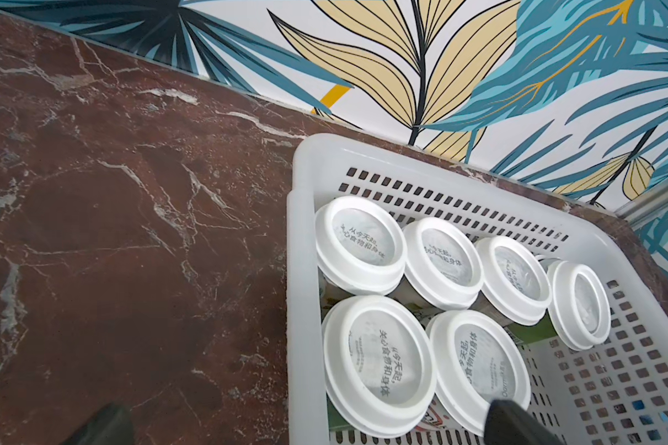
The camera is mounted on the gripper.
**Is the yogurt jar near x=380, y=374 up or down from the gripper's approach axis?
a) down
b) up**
a

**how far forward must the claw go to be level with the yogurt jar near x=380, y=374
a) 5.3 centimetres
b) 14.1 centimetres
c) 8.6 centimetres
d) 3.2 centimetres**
c

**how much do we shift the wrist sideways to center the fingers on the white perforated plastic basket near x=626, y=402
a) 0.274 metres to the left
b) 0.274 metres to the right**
b

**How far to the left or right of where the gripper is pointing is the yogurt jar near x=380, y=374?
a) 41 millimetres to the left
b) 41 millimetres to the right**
b

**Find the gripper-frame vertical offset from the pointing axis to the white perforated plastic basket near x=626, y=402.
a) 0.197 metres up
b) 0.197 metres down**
b

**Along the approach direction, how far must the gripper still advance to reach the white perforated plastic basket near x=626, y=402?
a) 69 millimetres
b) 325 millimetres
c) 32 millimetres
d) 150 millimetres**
d

